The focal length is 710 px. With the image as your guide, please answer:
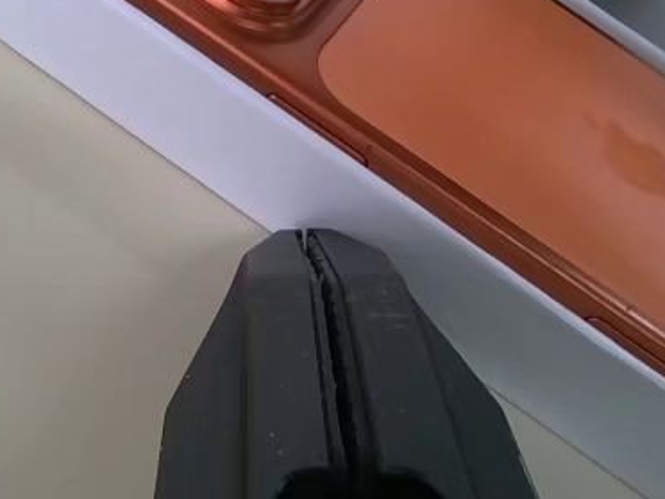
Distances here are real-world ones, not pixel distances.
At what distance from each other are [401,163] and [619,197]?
3.9 cm

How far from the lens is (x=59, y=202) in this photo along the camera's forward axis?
95 millimetres

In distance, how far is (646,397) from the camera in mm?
99

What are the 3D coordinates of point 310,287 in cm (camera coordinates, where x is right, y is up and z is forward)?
(-0.2, -0.4, 7.4)

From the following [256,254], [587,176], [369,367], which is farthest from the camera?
[587,176]

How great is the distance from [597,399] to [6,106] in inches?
3.72

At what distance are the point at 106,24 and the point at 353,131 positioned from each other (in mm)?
37

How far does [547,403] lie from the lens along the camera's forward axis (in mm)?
108

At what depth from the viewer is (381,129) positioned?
0.325ft

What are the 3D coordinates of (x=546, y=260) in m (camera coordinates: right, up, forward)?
(0.028, -0.001, 0.099)

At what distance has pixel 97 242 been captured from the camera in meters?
0.097

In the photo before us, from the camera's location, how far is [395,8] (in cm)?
12.1

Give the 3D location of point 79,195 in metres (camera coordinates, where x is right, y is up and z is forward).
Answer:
(-0.036, 0.008, 0.096)

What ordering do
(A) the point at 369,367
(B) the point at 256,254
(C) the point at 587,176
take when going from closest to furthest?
(A) the point at 369,367 < (B) the point at 256,254 < (C) the point at 587,176

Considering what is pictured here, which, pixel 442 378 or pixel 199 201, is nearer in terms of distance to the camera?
pixel 442 378

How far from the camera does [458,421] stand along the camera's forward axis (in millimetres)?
64

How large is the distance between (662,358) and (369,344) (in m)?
0.053

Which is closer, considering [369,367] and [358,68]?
[369,367]

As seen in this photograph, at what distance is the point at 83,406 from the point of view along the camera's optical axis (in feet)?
0.274

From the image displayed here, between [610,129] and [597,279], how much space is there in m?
0.040

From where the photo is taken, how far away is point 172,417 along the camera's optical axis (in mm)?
63

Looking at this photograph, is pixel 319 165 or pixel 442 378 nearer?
pixel 442 378

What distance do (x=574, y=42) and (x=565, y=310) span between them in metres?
0.070
